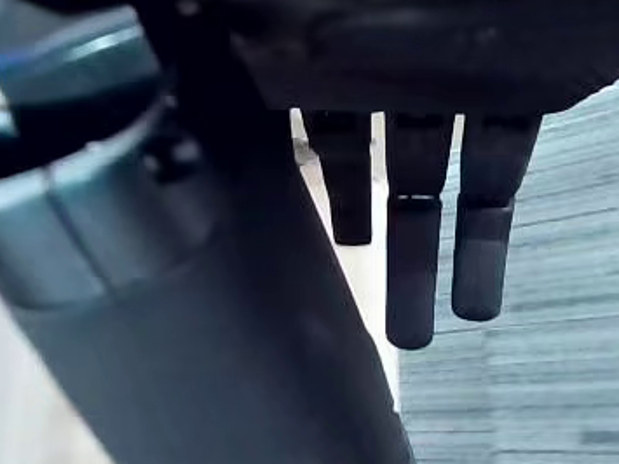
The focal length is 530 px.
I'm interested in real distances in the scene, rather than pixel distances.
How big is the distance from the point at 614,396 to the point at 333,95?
574 mm

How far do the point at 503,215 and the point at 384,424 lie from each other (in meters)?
0.066

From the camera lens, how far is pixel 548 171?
594 millimetres

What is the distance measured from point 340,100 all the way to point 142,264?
0.109ft

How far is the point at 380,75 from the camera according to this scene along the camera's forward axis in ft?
0.200

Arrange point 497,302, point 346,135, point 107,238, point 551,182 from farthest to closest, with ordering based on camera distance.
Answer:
point 551,182, point 497,302, point 346,135, point 107,238

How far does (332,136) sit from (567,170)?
1.838ft

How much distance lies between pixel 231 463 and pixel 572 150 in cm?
62.6

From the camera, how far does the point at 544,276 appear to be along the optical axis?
571 mm

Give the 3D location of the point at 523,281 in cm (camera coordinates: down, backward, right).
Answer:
(5.7, -58.3, 25.0)

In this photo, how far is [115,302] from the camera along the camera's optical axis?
4.8cm

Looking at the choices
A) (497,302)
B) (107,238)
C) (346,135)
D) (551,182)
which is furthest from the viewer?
(551,182)

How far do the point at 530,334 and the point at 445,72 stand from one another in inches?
22.65

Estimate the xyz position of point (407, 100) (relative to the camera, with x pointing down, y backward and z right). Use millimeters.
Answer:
(-17, -67, 13)

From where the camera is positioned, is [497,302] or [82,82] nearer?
[82,82]

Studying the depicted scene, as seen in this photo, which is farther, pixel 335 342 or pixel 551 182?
pixel 551 182

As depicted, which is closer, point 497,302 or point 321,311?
point 321,311

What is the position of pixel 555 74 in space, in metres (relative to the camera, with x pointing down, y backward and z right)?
(-0.019, -0.059, 0.029)

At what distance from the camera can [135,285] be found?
0.048 m

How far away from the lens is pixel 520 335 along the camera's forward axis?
57.2 centimetres

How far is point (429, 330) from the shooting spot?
14.8 cm

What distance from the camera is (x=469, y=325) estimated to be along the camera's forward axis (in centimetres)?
60.7

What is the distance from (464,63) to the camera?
2.27 inches
